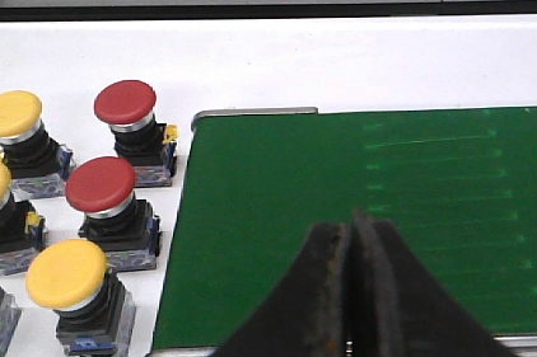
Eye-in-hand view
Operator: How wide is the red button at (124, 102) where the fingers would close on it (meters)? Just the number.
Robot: 0.04
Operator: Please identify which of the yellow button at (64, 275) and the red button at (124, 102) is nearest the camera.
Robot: yellow button
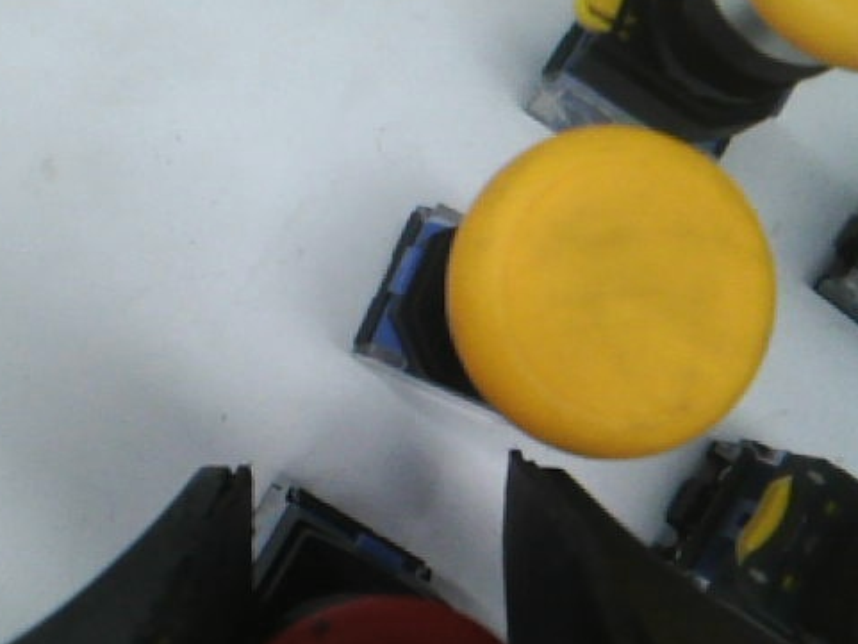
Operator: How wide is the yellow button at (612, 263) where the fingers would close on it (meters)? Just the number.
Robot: 0.04
